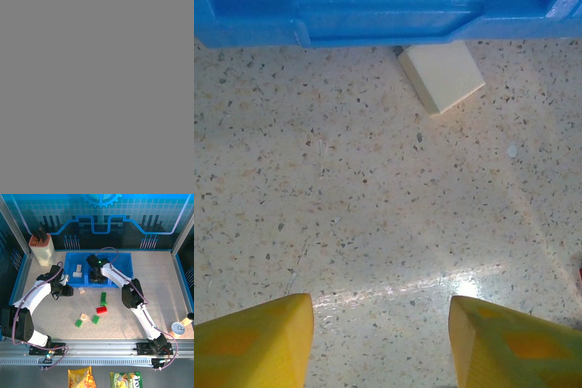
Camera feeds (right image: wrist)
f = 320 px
For the TCP to aim directly at the cream lego seen at (442,75), the required in-plane correction is 3.2 cm to the right and 5.3 cm up.
The cream lego seen at (442,75) has a depth from the camera of 16.8 cm.
